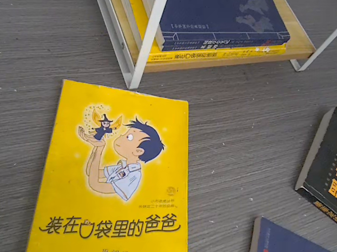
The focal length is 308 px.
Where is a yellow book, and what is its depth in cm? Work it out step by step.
Position in the image: (108, 200)
Edges: (40, 189), (187, 202)
Size in pixels = √((187 − 40)² + (202 − 189)²) = 148 px
True size ≈ 14.5 cm
Distance from the camera = focal length × true size ÷ size in pixels = 308 × 14.5 ÷ 148 = 30.2 cm
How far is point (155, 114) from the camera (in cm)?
34.8
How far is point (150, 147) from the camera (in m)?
0.332
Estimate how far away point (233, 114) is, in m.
0.408
